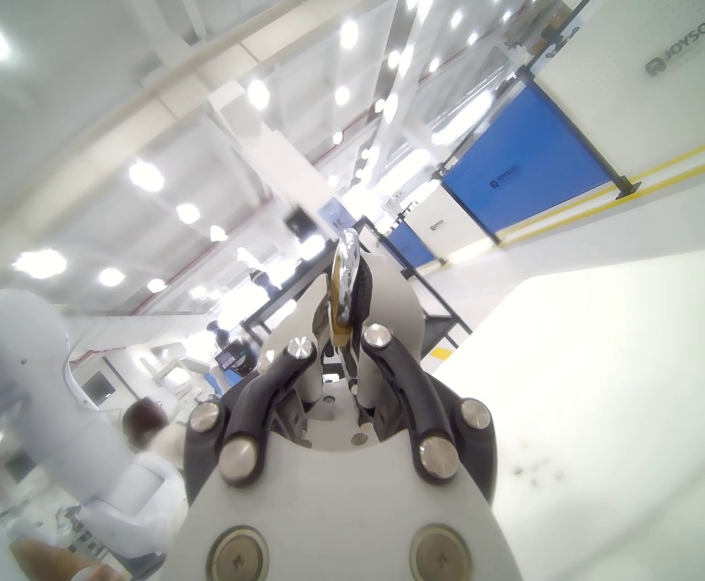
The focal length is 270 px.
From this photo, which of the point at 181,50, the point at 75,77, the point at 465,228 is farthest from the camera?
the point at 465,228

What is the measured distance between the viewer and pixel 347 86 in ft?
12.031

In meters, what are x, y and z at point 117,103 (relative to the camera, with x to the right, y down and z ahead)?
(-2.052, -1.585, 2.215)

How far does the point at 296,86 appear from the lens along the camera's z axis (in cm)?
313.4

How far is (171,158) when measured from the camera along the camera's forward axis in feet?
9.597

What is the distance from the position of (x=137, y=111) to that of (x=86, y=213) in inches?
52.04

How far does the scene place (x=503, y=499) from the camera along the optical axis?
0.884 ft

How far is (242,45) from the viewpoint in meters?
2.342

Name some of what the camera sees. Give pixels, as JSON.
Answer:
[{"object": "brass padlock", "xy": [339, 314]}]

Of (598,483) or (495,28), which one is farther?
(495,28)

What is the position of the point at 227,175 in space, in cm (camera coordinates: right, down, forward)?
(-170.4, -149.6, 375.3)

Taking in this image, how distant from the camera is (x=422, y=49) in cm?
345.3

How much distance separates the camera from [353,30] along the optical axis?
2.987 metres

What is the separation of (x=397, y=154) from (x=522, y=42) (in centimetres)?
263.5

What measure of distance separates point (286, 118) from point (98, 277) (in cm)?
337.1

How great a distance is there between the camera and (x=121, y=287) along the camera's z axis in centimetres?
398.7

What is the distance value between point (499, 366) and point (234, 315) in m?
5.863

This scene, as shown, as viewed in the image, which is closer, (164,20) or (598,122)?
(598,122)
